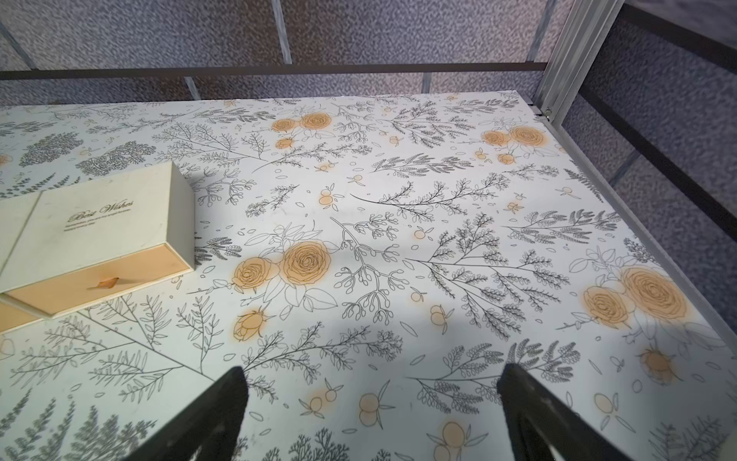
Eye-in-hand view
Query: Would moving the gripper 18 centimetres in its pointing direction leave it still before the drawer @ (65, 292)?
Result: no
Query: Give the straight-line distance between the cream box @ (106, 239) and the tool tip. I need it in centimeters.
Result: approximately 20.3 centimetres
Query: Does the drawer @ (65, 292) lie left or right of the jaws?
Result: left
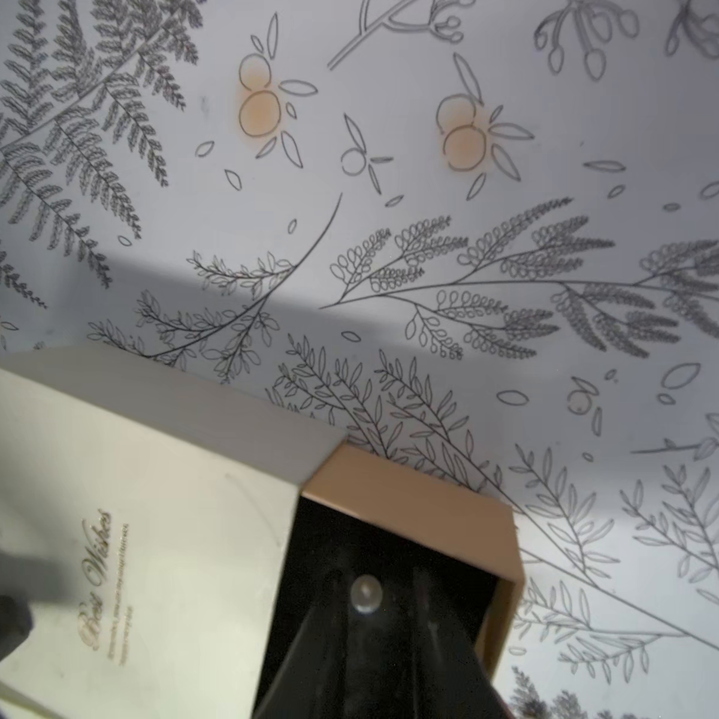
Query: Would moving the gripper 3 centimetres in its pointing direction leave it still before the cream drawer-style jewelry box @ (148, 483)?
Result: no
Query: Does the cream drawer-style jewelry box lie left or right of the jaws?
Result: left
